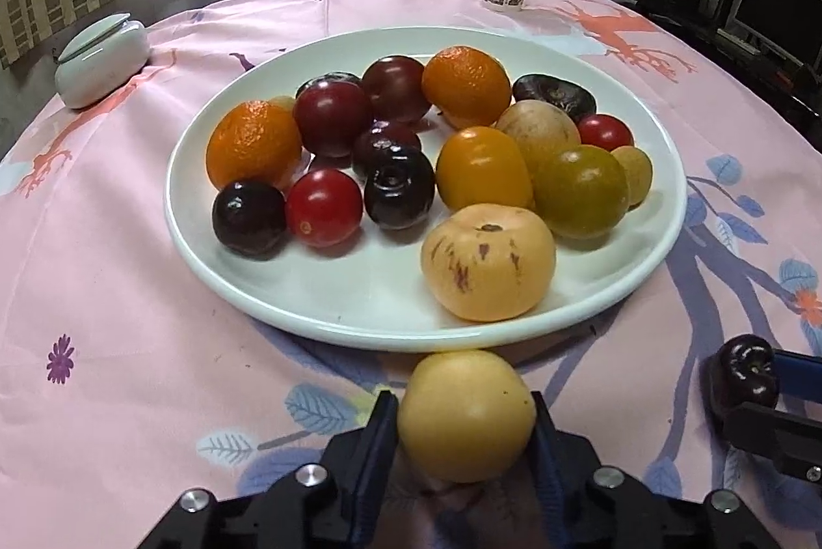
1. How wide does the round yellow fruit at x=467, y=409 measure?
Just about 3.6 cm.
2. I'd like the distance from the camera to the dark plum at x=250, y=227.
It's 13.5 cm away.
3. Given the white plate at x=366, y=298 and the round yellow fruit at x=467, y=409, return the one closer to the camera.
Pretty sure it's the round yellow fruit.
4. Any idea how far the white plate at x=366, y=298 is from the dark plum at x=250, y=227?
They're about 5.3 cm apart.
